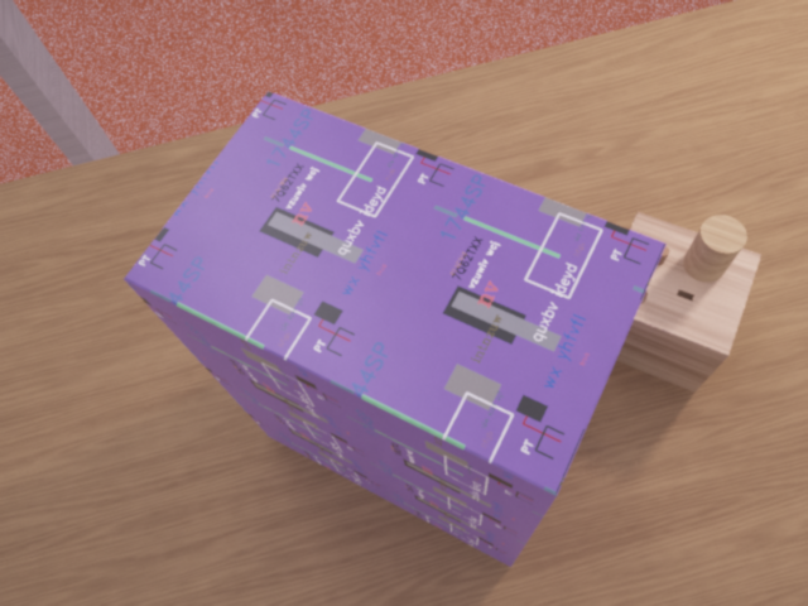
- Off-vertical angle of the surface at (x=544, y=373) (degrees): 90
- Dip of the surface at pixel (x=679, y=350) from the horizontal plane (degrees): 90
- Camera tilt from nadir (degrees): 26
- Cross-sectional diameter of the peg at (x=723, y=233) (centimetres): 2.7
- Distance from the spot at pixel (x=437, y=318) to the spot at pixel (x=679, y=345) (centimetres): 24.7
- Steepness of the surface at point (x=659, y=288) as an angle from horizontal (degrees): 0
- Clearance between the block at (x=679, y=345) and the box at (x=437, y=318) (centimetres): 5.4
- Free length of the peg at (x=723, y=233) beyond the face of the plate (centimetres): 3.8
